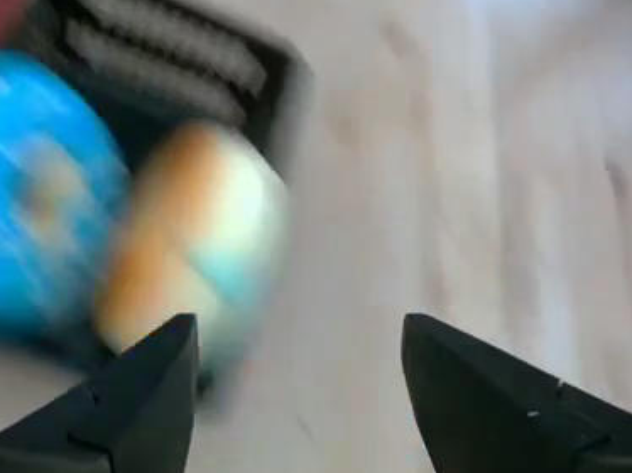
To drag the pale orange-edged donut near (193,249) away from the blue-iced donut near (7,205), should I pull it rightward in the picture?
yes
Would you need to add to the blue-iced donut near (7,205)'s x-coordinate to reach the centre's x?
yes
